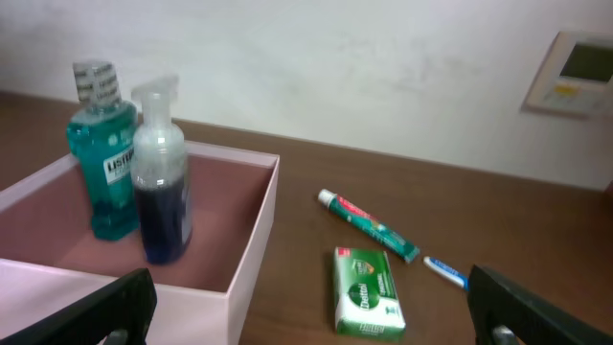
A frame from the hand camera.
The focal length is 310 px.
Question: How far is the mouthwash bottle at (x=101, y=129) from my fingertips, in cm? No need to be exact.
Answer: The distance separating the mouthwash bottle at (x=101, y=129) from the fingertips is 26 cm.

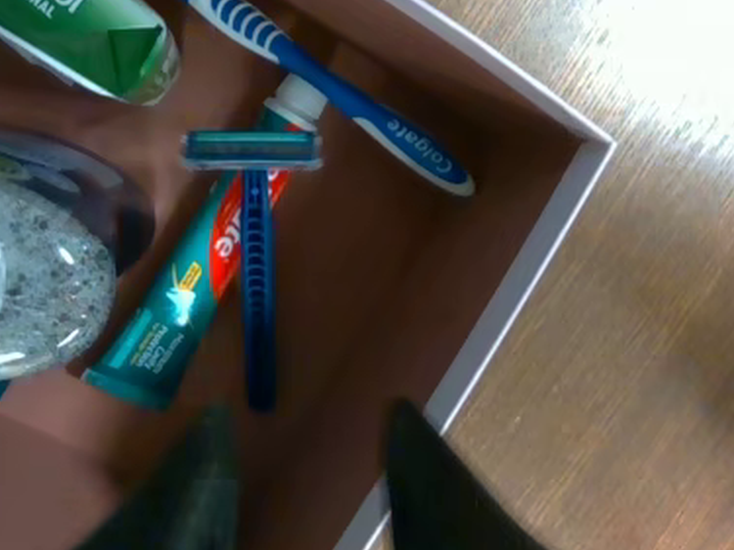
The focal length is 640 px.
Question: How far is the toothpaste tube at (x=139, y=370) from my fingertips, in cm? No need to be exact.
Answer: The distance separating the toothpaste tube at (x=139, y=370) from the fingertips is 16 cm.

